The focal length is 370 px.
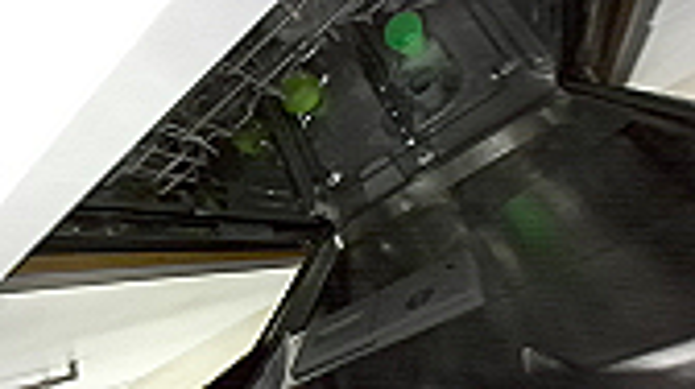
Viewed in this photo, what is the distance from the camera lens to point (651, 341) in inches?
6.61

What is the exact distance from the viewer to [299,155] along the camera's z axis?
0.765 meters

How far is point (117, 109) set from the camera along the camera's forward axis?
168mm

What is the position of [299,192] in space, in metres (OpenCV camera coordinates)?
(-0.092, -0.004, 0.737)

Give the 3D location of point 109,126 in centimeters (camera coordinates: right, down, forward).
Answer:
(-11.1, -3.2, 17.5)

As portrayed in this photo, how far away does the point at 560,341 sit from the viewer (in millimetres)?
191

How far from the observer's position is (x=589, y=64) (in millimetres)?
543

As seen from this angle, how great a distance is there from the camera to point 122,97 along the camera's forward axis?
0.535 feet

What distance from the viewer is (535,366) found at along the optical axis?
0.184m

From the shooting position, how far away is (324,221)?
29.33 inches

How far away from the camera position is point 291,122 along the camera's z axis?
0.785 meters

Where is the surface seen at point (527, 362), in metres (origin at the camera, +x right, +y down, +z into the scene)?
(0.091, 0.085, 0.189)
